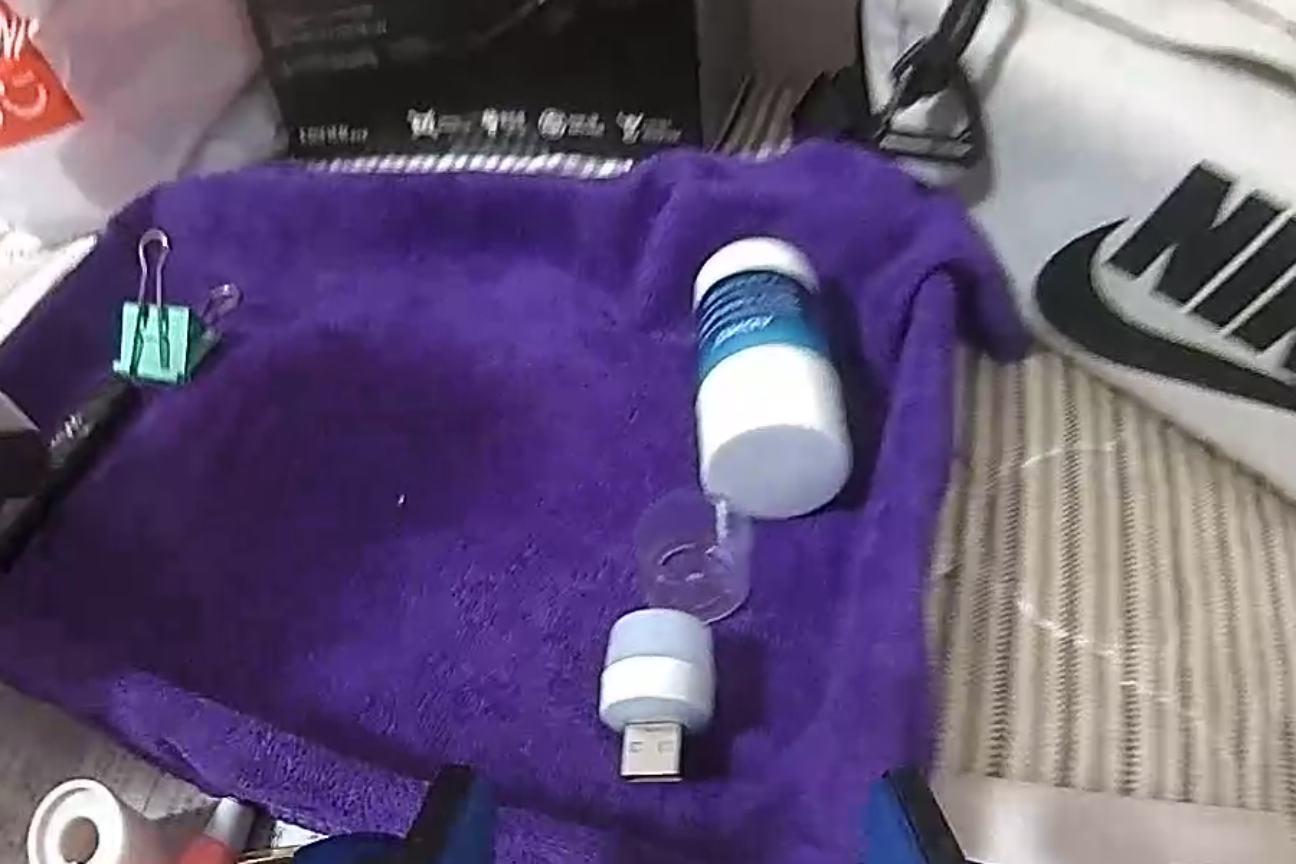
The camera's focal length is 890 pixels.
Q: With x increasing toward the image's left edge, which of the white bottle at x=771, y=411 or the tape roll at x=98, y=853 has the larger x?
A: The tape roll.
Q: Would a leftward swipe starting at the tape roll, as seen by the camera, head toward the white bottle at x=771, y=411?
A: No.
